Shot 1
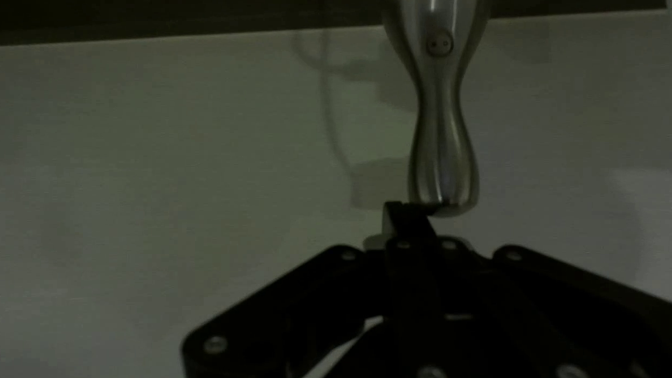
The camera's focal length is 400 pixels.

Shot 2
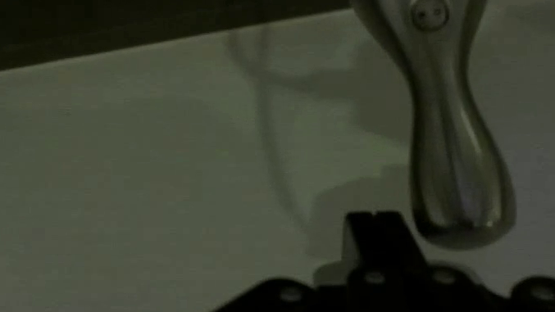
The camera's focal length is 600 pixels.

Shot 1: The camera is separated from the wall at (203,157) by 12 inches.
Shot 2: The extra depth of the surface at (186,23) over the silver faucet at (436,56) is 6 inches.
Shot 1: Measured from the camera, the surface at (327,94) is 12 inches away.
